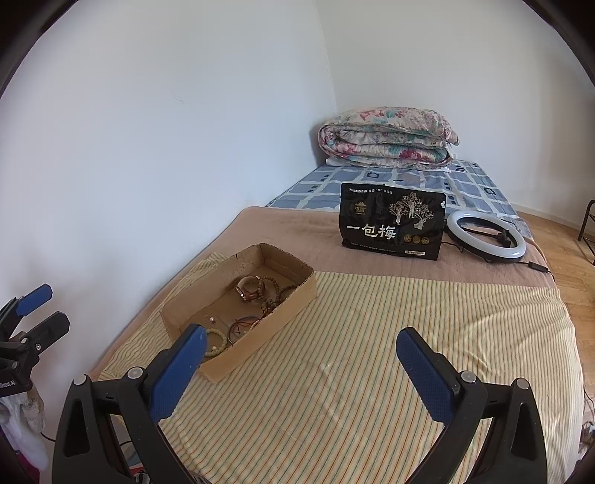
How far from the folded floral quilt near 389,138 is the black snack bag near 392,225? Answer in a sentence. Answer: The distance is about 78.9 cm.
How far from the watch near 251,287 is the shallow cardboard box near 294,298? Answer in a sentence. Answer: The distance is about 13.2 cm.
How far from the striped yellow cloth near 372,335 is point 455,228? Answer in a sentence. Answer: The distance is about 36.5 cm.
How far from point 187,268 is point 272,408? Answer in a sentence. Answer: The distance is about 43.9 cm.
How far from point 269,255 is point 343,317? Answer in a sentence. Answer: The distance is about 20.6 cm.
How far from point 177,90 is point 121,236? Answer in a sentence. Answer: The distance is about 41.6 cm.
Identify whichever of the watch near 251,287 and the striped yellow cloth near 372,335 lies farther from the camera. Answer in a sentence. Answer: The watch sits farther back.
